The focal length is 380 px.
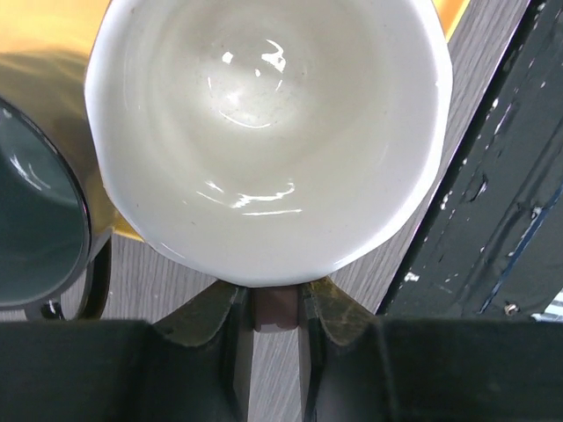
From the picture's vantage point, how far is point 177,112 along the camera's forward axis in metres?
0.115

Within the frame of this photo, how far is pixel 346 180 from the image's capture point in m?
0.112

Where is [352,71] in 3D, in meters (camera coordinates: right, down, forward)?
(0.021, -0.041, 0.111)

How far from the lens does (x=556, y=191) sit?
0.710ft

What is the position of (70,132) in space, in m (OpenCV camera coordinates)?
(-0.069, -0.026, 0.124)

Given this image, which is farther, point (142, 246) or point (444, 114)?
point (142, 246)

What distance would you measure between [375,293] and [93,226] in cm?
18.4

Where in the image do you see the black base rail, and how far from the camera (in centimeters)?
(524,176), 21.3 centimeters

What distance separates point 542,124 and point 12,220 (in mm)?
270

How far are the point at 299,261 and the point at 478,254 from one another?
0.176 meters

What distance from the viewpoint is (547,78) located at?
19.0 cm

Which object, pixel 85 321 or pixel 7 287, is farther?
pixel 7 287

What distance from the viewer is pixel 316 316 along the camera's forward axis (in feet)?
0.274

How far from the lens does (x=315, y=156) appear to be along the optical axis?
123 mm

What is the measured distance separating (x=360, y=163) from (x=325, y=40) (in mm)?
42

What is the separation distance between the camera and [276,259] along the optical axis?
109mm

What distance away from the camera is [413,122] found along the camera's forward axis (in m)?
0.095

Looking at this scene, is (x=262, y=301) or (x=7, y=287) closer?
(x=262, y=301)
